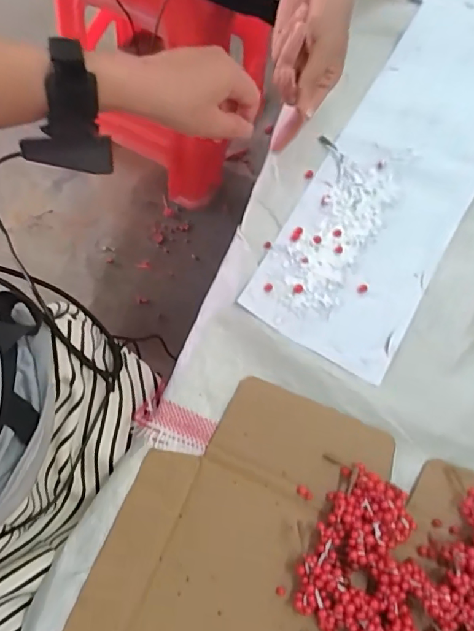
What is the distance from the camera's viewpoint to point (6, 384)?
340mm

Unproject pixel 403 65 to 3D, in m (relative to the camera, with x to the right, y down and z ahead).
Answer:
(0.168, -0.254, 0.565)

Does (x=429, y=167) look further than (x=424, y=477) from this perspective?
Yes

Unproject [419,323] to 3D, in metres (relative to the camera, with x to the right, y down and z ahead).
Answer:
(0.163, 0.013, 0.470)

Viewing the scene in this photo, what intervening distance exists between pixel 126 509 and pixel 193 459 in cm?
7.0

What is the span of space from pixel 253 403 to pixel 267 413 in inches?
0.58

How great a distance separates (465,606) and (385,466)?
0.116m

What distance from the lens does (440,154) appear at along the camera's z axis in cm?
52.9

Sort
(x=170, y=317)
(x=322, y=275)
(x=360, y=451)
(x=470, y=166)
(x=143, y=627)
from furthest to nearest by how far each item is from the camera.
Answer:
(x=170, y=317) → (x=470, y=166) → (x=322, y=275) → (x=360, y=451) → (x=143, y=627)

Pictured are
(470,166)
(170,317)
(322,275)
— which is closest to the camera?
(322,275)

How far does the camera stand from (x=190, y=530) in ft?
1.248

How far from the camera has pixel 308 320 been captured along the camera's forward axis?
457 millimetres

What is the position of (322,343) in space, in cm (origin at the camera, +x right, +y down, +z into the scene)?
(7.3, 3.0, 44.6)

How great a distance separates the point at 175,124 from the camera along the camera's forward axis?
392 mm

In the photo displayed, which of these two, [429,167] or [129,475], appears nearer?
[129,475]

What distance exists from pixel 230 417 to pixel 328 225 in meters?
0.213

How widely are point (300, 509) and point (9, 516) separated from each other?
24.0cm

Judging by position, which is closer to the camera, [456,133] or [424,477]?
[424,477]

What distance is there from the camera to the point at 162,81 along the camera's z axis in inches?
14.46

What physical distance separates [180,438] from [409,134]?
380 millimetres

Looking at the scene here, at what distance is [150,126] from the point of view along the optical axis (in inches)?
39.89

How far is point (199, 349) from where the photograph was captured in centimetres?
43.5

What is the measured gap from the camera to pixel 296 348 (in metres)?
0.441
